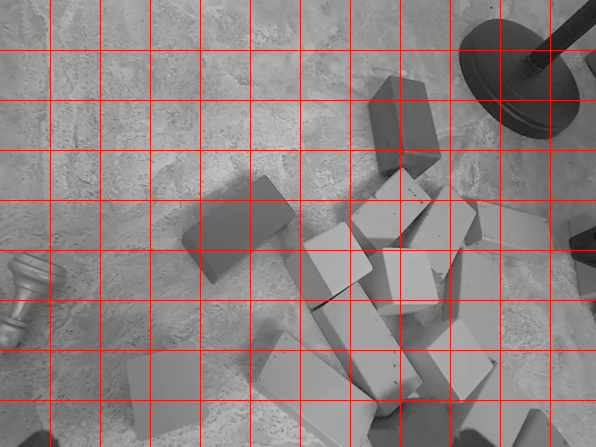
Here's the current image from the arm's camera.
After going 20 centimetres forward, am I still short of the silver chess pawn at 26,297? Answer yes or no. no
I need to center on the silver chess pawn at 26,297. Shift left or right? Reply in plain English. To center on the silver chess pawn at 26,297, the arm must translate left.
